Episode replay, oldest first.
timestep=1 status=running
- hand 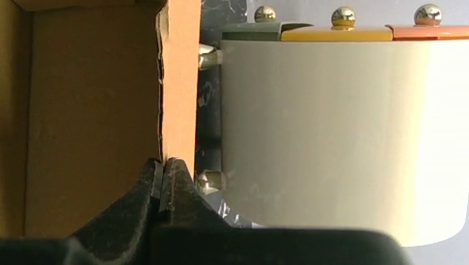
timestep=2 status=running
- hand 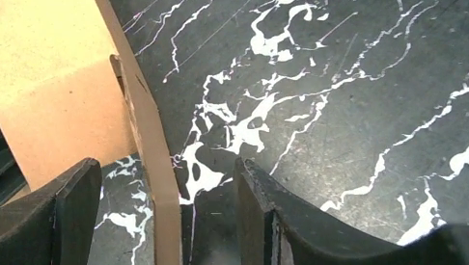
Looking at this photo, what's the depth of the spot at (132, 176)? 23.9 cm
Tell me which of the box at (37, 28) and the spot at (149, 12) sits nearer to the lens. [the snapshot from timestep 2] The box at (37, 28)
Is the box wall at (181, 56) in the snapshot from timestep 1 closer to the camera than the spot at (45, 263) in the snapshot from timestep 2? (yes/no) No
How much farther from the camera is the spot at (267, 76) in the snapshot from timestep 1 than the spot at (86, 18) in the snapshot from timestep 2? 19.6 cm
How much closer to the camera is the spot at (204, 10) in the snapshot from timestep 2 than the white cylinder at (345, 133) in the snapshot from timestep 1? 8.6 cm
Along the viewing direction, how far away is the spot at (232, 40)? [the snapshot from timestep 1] 37.0 cm
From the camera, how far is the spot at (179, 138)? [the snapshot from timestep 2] 23.9 cm
